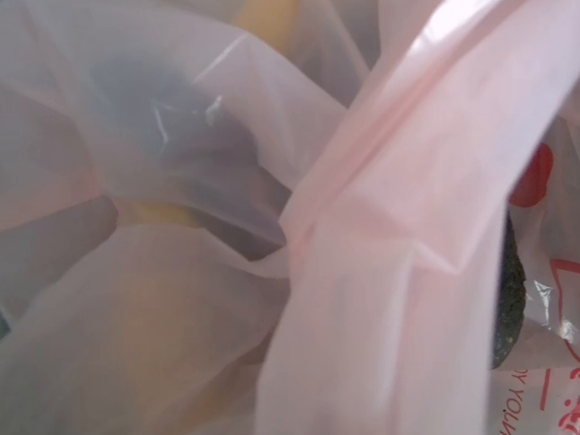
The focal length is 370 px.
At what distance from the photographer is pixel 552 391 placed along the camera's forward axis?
0.497ft

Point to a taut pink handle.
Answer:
(379, 210)

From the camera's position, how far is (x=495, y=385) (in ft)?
0.52

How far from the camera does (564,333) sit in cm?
18.4

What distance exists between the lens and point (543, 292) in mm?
200
